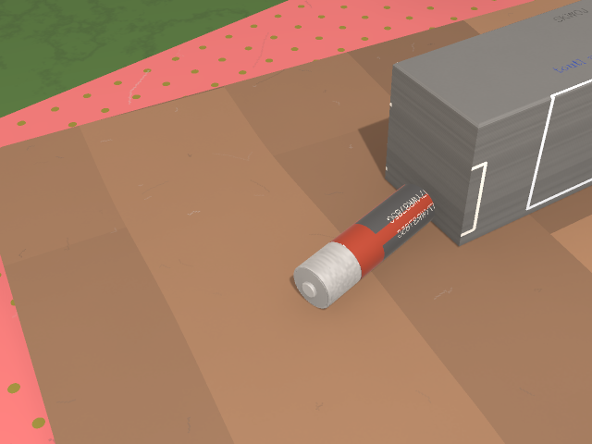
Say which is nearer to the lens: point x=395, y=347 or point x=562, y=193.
point x=395, y=347
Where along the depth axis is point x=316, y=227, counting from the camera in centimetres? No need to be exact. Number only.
25
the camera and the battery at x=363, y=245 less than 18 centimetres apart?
no
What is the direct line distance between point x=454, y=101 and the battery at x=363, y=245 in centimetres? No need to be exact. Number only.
5
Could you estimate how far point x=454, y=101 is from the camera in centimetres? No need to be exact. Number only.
22
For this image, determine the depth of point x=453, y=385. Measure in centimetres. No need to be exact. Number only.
20
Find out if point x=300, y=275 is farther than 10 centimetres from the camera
yes
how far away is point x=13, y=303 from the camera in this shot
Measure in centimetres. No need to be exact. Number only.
23
